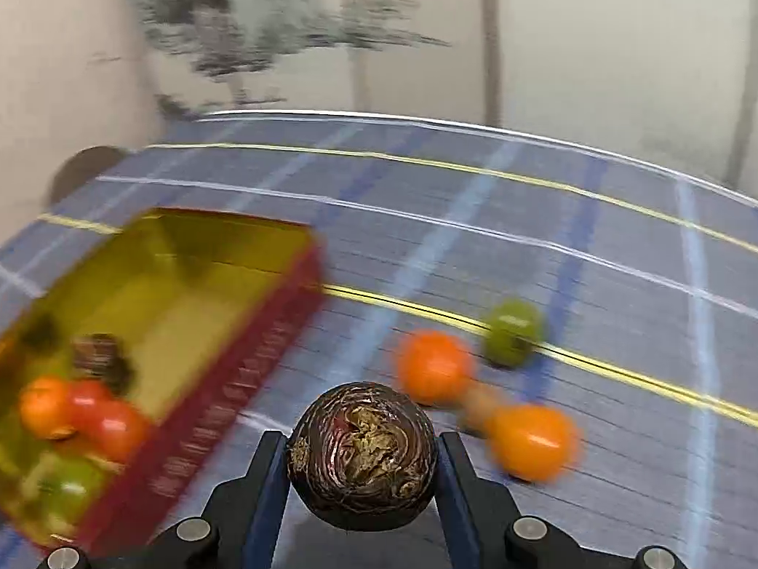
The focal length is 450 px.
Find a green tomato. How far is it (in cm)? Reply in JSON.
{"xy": [514, 322], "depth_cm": 22.0}
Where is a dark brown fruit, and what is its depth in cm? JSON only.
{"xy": [361, 450], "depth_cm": 10.2}
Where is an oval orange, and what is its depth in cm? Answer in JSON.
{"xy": [535, 444], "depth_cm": 17.3}
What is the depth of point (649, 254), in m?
0.29
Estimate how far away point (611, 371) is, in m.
0.22
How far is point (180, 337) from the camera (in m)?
0.29
